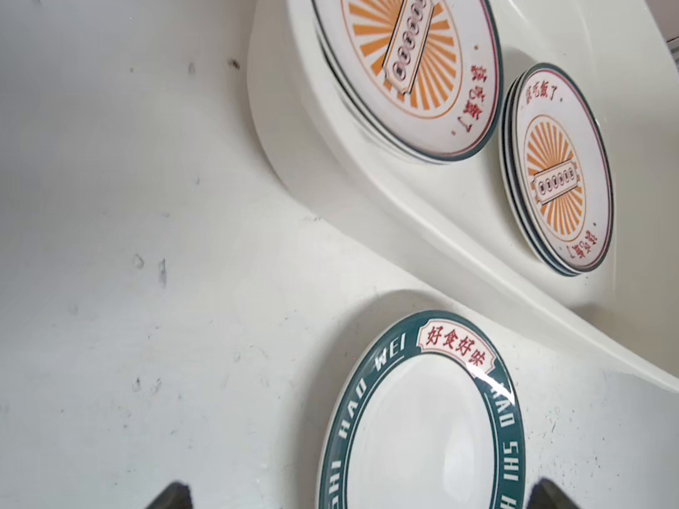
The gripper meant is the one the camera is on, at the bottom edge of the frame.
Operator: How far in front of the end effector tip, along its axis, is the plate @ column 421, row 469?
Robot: 11.7 cm or so.
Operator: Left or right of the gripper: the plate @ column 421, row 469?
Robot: From what I can see, right.
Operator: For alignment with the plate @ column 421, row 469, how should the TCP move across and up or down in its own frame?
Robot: Go 4.1 cm to the right and 13.8 cm down.
